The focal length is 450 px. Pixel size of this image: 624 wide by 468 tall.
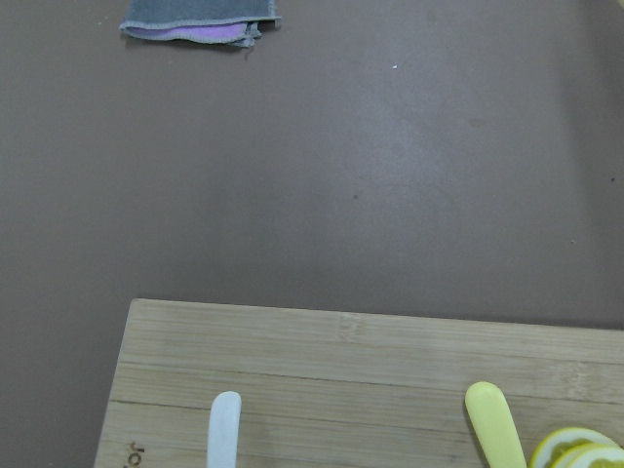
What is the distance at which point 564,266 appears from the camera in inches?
11.93

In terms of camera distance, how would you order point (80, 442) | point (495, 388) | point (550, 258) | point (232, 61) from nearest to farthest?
point (495, 388) < point (80, 442) < point (550, 258) < point (232, 61)

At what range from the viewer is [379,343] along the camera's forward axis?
0.275 m

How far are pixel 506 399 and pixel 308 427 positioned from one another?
11.5cm

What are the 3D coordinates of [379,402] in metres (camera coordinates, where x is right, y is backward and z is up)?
(0.039, -0.263, -0.099)

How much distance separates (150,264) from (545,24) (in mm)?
373

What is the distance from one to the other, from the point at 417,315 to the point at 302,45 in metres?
0.244

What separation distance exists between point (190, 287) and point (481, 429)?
0.662ft

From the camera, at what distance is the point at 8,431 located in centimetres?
28.5

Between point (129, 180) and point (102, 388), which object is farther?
point (129, 180)

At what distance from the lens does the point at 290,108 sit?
1.185ft

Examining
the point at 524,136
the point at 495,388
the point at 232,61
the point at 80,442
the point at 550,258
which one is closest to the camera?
the point at 495,388

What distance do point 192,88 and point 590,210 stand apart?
12.51 inches

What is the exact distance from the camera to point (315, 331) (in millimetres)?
280

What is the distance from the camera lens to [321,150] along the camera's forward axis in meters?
0.346

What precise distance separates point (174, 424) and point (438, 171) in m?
0.246

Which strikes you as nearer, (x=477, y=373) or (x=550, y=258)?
(x=477, y=373)

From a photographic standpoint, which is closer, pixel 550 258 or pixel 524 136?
pixel 550 258

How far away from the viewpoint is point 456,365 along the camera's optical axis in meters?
0.268

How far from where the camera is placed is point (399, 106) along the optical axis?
356 mm

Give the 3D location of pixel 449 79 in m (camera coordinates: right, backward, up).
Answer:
(0.110, -0.363, 0.123)

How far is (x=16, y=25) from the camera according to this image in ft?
1.346

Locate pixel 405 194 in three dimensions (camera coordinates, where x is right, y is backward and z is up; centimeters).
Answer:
(6.7, -32.9, 2.8)
